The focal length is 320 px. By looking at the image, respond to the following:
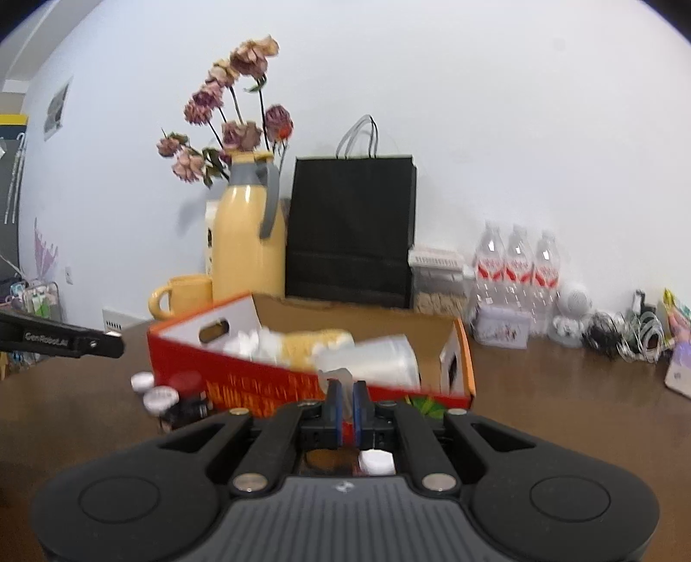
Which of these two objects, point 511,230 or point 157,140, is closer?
point 511,230

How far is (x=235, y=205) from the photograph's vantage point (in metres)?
0.508

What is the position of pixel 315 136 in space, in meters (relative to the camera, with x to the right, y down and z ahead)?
(-0.075, -0.419, 0.686)

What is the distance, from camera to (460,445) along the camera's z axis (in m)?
0.075

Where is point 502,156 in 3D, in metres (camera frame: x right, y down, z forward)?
(0.337, -0.335, 0.573)

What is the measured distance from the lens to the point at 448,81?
0.562m

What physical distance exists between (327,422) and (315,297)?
0.567 m

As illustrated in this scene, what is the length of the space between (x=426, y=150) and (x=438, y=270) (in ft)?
0.968

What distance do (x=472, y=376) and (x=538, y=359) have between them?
31.6cm

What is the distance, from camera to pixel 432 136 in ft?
2.000

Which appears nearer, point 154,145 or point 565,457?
point 565,457

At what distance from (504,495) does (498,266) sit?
0.620 m

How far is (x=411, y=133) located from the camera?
2.039 ft

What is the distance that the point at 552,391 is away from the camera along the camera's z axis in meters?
0.359

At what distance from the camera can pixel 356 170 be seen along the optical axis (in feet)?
1.903

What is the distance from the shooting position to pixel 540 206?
57.4 cm

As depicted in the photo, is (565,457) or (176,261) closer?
(565,457)
